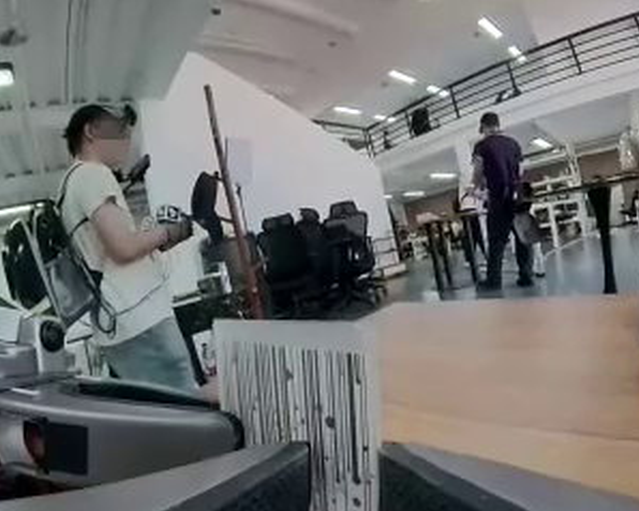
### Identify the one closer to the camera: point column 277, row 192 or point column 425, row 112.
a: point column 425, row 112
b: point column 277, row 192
b

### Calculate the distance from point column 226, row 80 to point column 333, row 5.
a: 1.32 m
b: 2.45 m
b

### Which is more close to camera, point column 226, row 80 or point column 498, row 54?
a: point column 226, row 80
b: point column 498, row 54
a

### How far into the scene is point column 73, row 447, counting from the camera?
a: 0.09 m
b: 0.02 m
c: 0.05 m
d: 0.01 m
a

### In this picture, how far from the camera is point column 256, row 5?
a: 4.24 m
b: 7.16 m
a

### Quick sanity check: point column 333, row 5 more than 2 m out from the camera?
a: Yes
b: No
a

